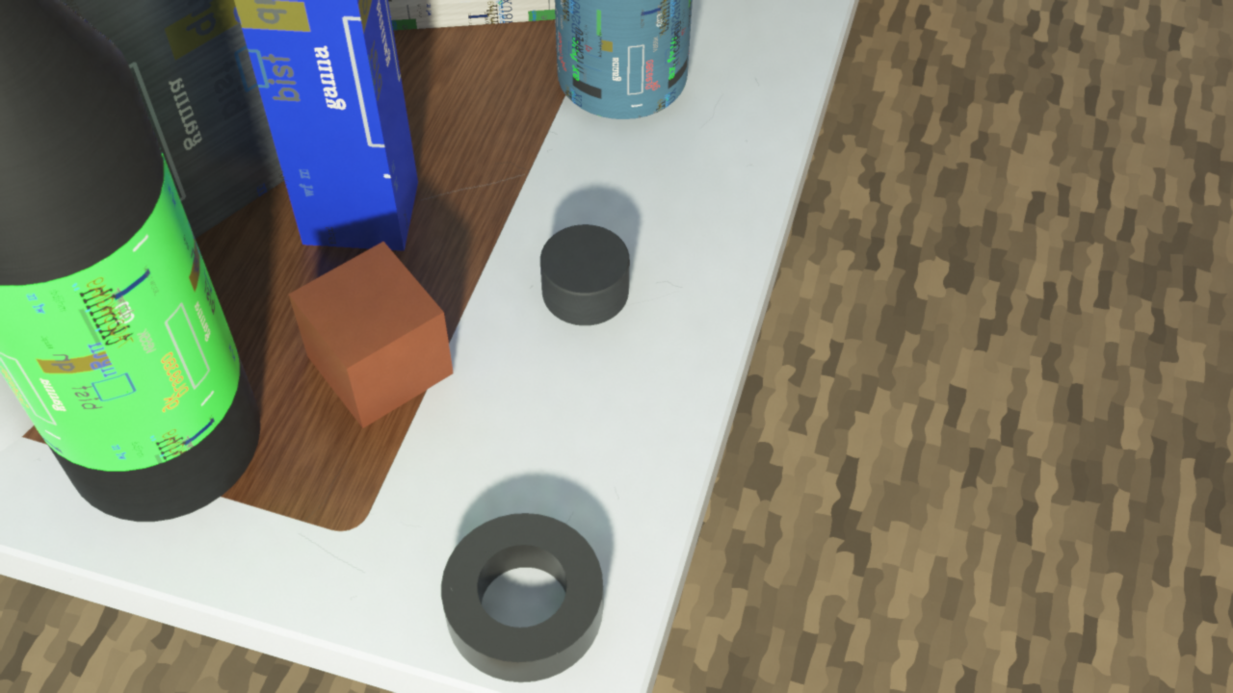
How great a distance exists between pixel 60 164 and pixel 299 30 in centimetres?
14.2

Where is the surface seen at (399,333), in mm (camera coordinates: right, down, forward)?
(-82, -5, 543)

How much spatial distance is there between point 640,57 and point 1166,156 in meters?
1.195

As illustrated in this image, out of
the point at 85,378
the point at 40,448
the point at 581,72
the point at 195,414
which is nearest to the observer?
the point at 85,378

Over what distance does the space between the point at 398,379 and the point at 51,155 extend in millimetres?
194

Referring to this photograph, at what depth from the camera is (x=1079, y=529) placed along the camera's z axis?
1375 mm

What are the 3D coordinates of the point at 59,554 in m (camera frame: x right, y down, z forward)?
(-0.209, 0.078, 0.539)

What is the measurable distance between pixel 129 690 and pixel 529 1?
85.1cm

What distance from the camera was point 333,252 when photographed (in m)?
0.619

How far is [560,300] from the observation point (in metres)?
0.588

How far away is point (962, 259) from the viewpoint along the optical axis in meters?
1.558

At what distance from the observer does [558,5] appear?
0.625 m

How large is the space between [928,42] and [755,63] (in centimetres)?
112.9

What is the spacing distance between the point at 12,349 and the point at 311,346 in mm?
136

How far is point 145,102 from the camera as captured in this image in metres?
0.554

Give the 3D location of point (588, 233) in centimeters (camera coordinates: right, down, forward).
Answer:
(-1.2, -4.7, 59.8)

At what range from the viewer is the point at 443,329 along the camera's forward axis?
1.828ft

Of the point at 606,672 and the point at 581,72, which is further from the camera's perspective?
the point at 581,72

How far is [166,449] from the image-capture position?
51.0 centimetres

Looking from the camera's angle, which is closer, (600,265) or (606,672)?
(606,672)

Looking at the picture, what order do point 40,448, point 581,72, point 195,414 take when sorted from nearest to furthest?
point 195,414
point 40,448
point 581,72

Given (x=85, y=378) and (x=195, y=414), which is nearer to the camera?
(x=85, y=378)

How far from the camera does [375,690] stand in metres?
1.281
